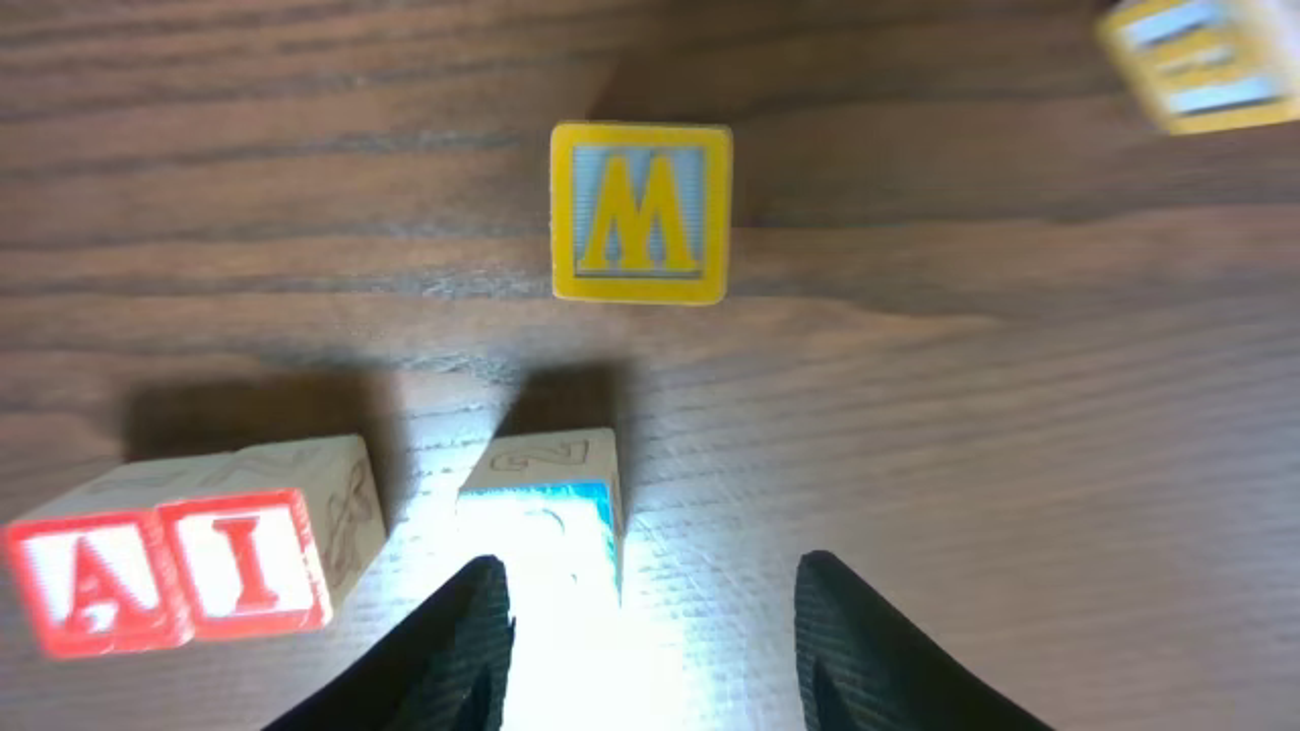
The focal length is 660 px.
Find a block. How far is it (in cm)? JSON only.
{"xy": [638, 173], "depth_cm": 11.2}
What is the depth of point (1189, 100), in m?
0.125
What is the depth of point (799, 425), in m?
0.154
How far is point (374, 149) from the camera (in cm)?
14.0
